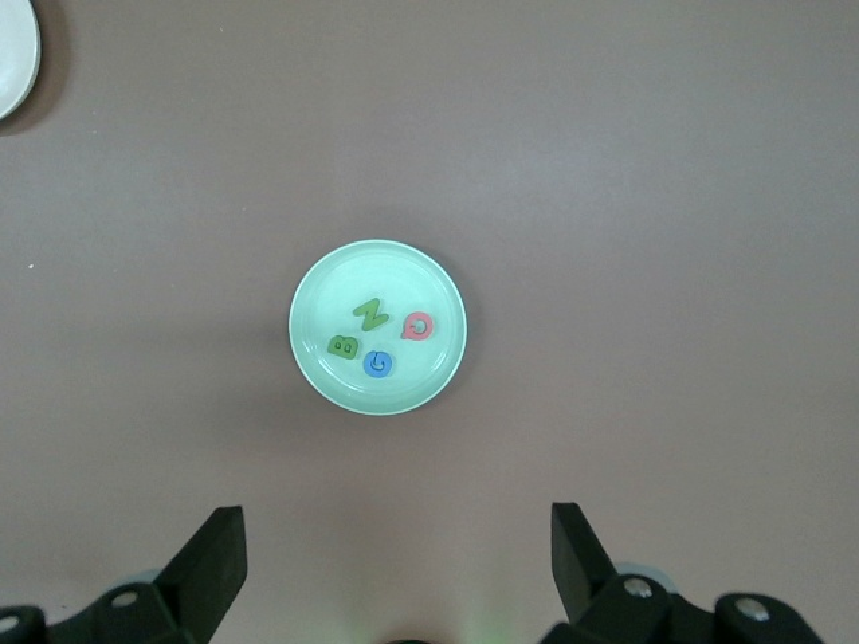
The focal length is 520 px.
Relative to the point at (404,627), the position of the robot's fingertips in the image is higher.
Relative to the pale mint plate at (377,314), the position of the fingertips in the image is lower.
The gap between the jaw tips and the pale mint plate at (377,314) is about 17 inches.
